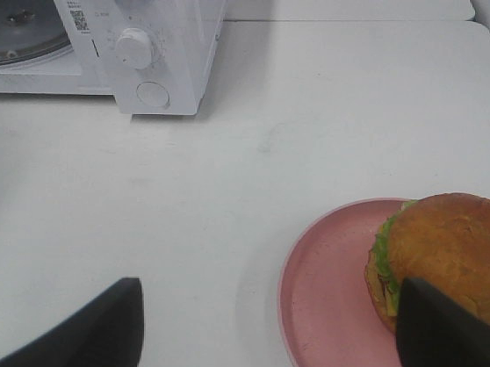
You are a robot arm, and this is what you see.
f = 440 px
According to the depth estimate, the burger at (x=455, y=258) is 30 centimeters from the camera.
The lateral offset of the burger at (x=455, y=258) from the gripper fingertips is 13 centimeters right.
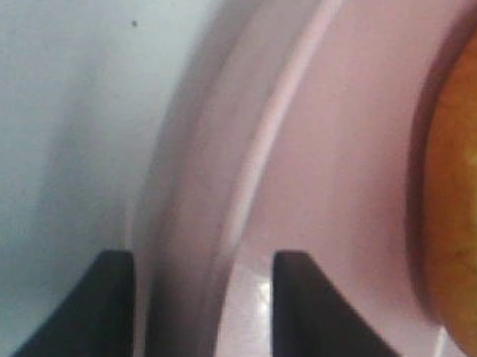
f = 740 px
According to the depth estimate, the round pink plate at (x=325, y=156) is 16 centimeters from the camera.
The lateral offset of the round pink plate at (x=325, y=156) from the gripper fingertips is 3 centimeters right.
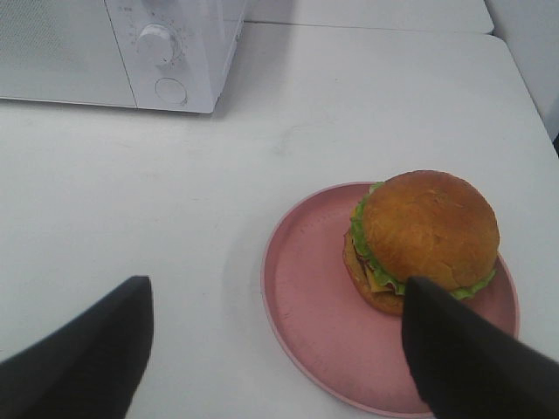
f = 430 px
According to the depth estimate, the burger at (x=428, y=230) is 31 centimeters from the camera.
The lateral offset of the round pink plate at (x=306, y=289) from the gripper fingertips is 3 centimeters right.
